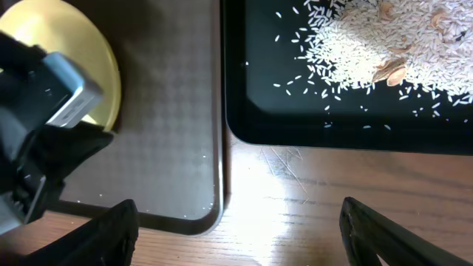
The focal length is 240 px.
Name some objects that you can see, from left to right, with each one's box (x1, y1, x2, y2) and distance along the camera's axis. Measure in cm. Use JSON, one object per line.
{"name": "yellow plate", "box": [0, 0, 121, 131], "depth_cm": 27.9}
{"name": "black tray", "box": [222, 0, 473, 154], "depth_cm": 23.8}

